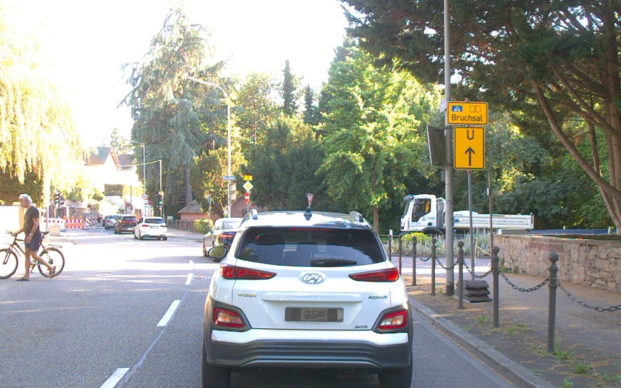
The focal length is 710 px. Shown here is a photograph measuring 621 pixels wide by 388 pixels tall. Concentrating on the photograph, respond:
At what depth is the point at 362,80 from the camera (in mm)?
51185

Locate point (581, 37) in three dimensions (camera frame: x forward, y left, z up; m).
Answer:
(12.65, -4.73, 2.60)

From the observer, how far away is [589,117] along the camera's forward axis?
16.2 meters

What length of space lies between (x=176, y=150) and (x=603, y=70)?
60530 mm

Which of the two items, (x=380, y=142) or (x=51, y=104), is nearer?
(x=51, y=104)

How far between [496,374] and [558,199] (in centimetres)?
4202

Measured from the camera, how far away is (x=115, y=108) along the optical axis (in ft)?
255

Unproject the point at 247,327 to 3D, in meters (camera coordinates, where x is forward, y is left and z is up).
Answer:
(5.43, 0.48, -0.98)

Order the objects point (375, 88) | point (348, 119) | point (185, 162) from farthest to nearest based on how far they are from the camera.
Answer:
point (185, 162)
point (348, 119)
point (375, 88)

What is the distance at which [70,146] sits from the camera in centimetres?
2619

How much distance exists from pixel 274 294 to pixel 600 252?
10.7 meters

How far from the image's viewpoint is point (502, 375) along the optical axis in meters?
7.03

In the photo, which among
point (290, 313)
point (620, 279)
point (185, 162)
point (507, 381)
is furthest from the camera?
point (185, 162)

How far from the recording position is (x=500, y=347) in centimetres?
803

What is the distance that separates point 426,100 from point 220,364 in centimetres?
5424

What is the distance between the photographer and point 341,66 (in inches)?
1989

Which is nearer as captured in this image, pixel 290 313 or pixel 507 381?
pixel 290 313

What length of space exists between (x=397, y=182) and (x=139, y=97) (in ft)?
126

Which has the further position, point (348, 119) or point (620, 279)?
point (348, 119)

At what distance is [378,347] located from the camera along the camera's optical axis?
5595 millimetres

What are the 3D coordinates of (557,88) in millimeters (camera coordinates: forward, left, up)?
(16456, -5611, 2288)

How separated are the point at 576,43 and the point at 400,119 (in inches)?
1448

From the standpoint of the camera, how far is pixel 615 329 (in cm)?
907
